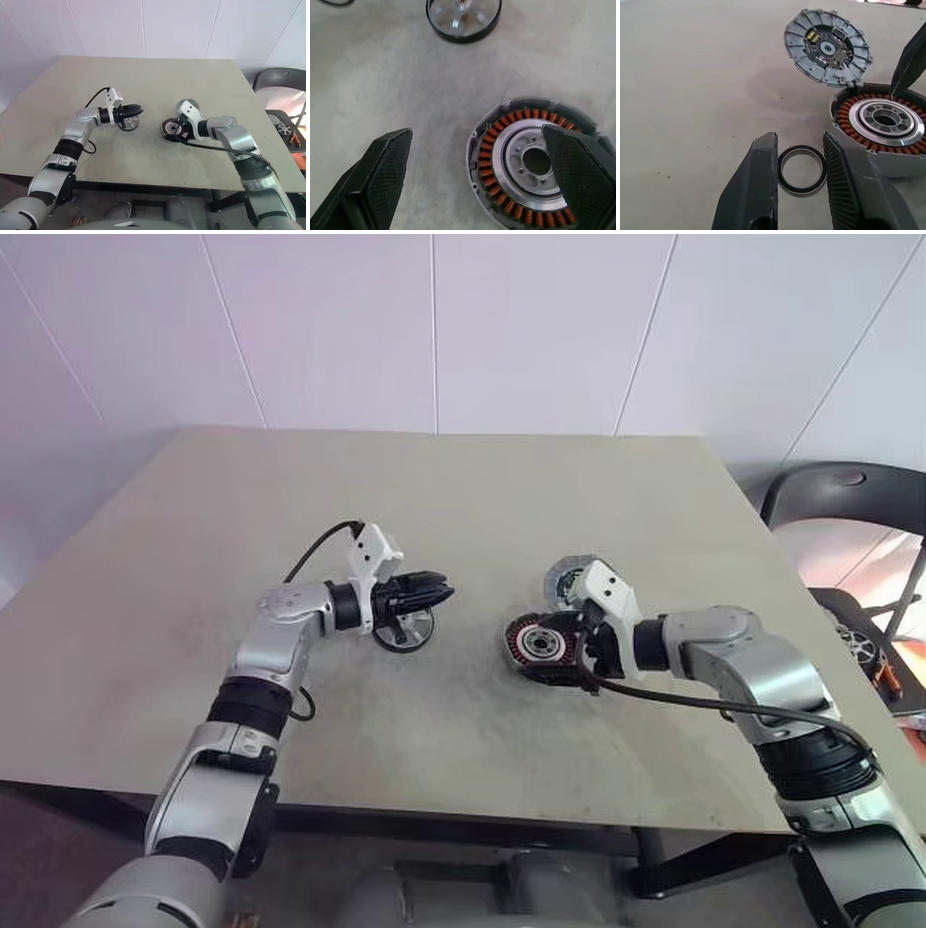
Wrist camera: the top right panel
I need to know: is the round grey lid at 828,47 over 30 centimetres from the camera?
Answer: no
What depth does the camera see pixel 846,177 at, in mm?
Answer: 69 millimetres
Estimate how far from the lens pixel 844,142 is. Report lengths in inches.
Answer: 3.3 inches
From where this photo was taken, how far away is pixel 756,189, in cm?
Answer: 6.6 centimetres
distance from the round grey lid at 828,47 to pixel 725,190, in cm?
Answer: 16.8 centimetres
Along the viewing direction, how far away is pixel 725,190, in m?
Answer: 0.069 metres
